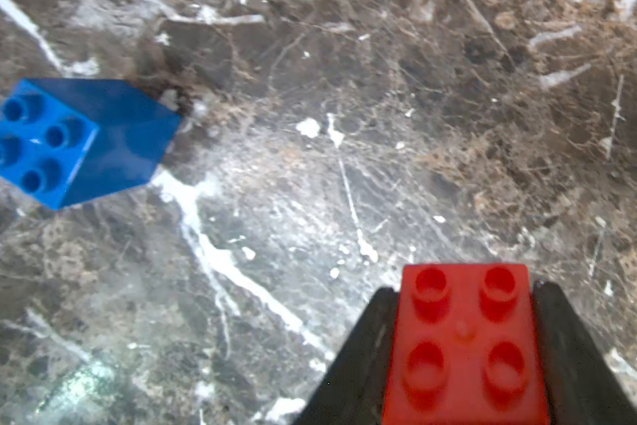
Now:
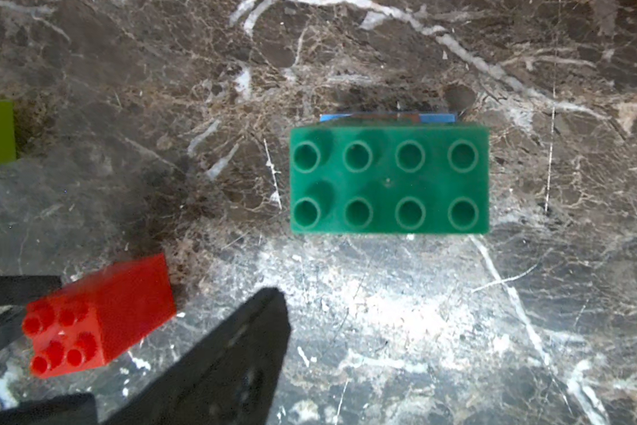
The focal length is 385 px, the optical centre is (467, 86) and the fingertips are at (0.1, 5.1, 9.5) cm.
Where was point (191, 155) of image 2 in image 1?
[531, 50]
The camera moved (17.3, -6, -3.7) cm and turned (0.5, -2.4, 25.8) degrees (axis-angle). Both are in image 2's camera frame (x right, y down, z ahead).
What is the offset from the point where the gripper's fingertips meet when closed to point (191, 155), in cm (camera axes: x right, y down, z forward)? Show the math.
Same point in image 1: (531, 50)
Lens distortion: small
Corrected for the turn = (531, 50) rotated by (-0.5, 2.4, -25.8) degrees = (526, 25)
Parallax in x = 526 - 191 = 335 px
Pixels from centre = 526 - 467 = 59 px
Depth = (focal length * move right - pixels from centre * move ahead) / parallax = (385 * 17.3 - 59 * (-3.7)) / 335 = (6660.5 - (-218.3)) / 335 = 6878.8 / 335 = 20.5 cm
Right of the camera: about -14.7 cm
Down from the camera: about 3.4 cm
From the fingertips = (right, down, depth) - fingertips = (-14.7, 3.4, 20.5) - (0.1, 5.1, 9.5) = (-14.8, -1.7, 11.0) cm
Between the fingers? no
